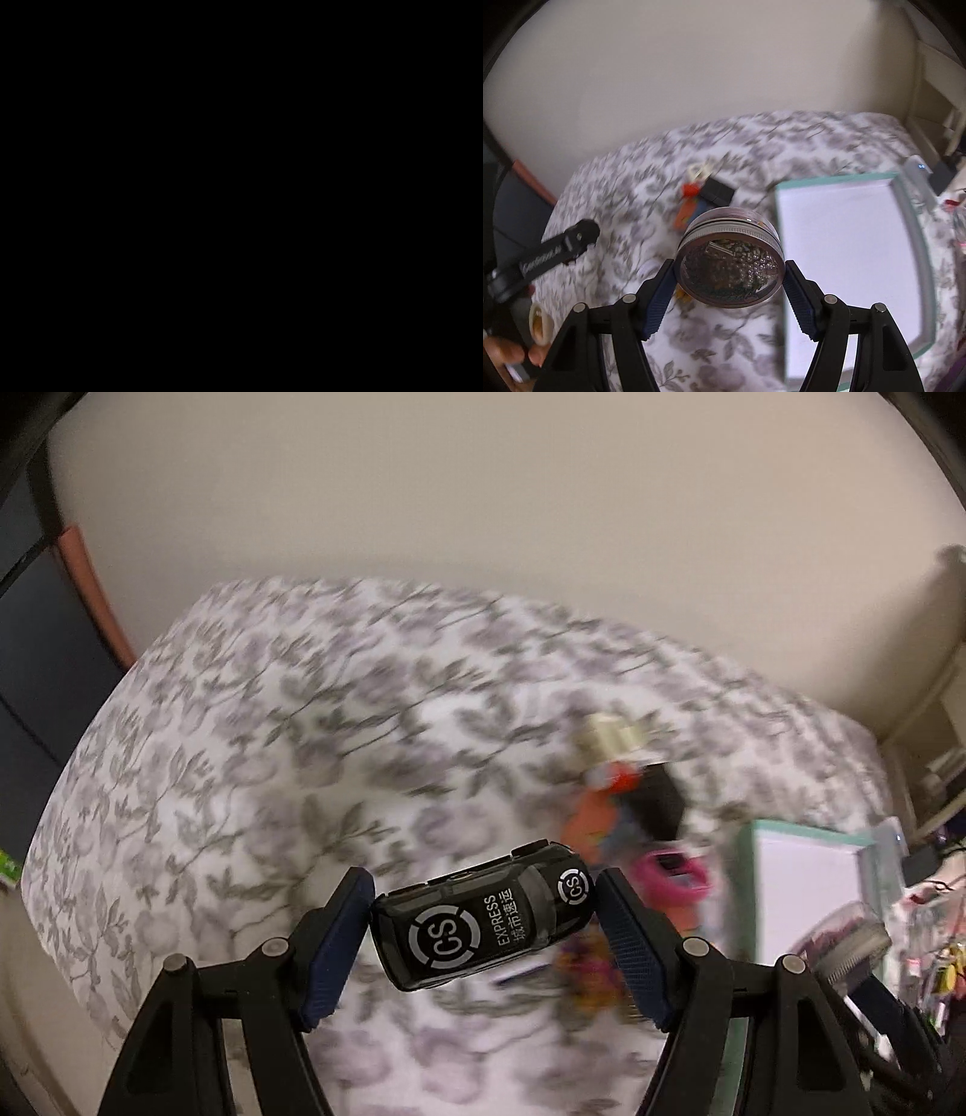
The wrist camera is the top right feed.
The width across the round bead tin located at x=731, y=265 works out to 5.9 centimetres.
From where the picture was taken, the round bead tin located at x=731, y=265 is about 10.1 centimetres away.
